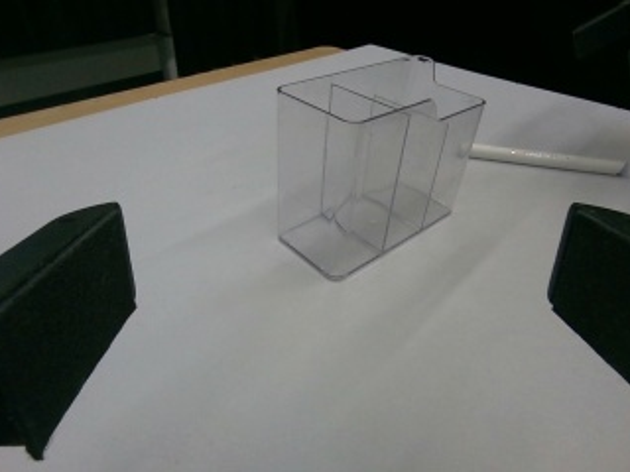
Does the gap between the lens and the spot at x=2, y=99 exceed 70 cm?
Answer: Yes.
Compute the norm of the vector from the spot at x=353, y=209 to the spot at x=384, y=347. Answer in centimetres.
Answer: 7.5
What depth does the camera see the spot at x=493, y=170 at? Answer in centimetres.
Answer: 38.9
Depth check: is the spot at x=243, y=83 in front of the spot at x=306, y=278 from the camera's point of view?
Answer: No.
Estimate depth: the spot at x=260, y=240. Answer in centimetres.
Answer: 29.2
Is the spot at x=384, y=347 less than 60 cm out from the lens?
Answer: Yes.
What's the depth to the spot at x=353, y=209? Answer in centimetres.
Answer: 23.2
